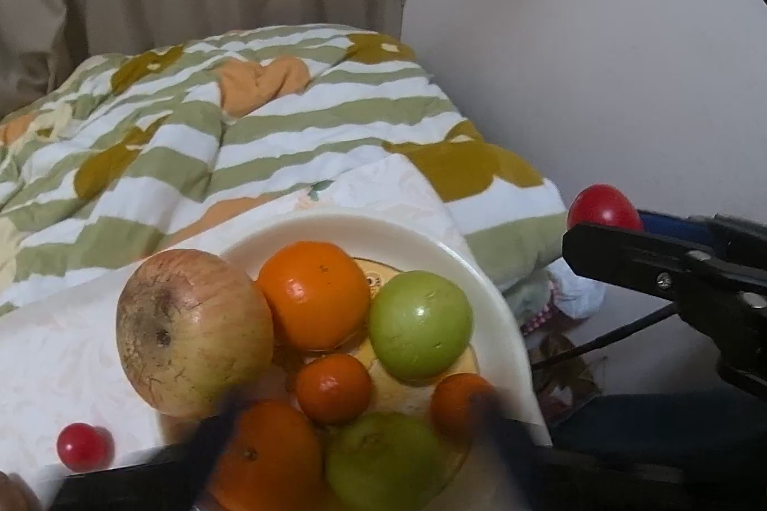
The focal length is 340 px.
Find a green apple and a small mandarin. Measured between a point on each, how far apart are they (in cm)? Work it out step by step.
Green apple: pixel (420, 325), depth ≈ 15.6 cm
Small mandarin: pixel (334, 388), depth ≈ 15.1 cm
Offset in the image plane ≈ 4.9 cm
Depth offset = 15.6 − 15.1 = 0.5 cm
Straight-line distance = √(offset in the image plane² + depth offset²) = √(4.9² + 0.5²) = 4.9 cm
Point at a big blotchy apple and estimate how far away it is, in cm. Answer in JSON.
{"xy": [192, 331], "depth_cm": 10.7}
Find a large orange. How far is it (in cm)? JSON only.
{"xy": [265, 461], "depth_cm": 12.2}
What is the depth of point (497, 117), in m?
0.726
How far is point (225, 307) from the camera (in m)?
0.114
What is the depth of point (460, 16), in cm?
66.1
